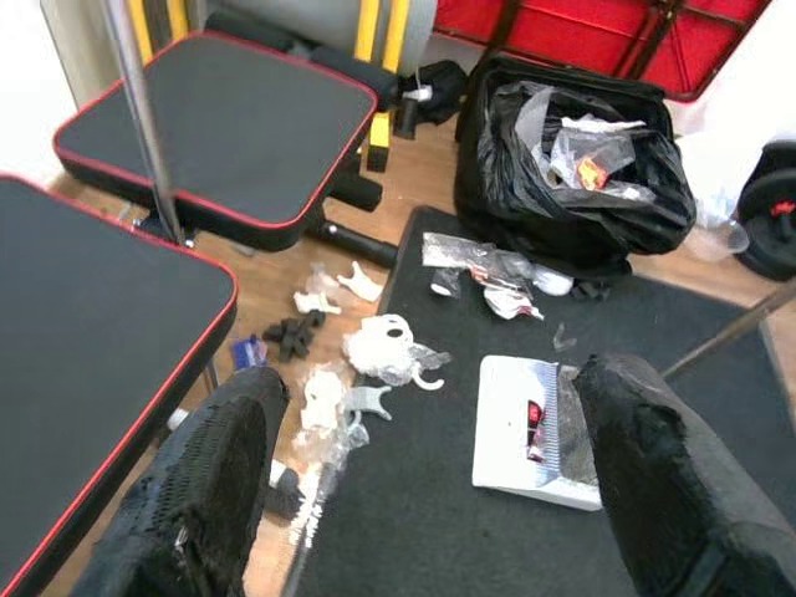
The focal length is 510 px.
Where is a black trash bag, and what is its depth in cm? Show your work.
Pixel: (581, 233)
Edges: (460, 148), (692, 198)
Apparent size = sqrt((692 - 460)^2 + (198 - 148)^2) = 237 px
Real size: about 51.3 cm
Distance from the camera = focal length * real size / apparent size = 510 * 51.3 / 237 = 110.4 cm
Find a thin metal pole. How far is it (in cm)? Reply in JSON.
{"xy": [120, 24], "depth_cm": 36.4}
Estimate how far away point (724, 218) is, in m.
1.376
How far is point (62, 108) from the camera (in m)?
0.996
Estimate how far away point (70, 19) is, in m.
1.050
